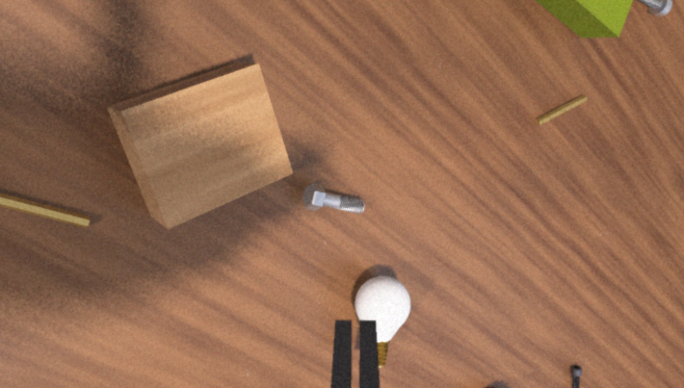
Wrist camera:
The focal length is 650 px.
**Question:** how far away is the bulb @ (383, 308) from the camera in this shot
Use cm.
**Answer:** Around 27 cm.

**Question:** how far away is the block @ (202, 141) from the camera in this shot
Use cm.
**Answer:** Around 22 cm.

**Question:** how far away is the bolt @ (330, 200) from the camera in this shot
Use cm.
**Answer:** Around 26 cm.

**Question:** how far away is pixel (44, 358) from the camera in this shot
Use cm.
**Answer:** Around 22 cm.

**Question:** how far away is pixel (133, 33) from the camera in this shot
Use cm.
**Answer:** Around 22 cm.

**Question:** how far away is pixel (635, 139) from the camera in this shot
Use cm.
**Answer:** Around 37 cm.

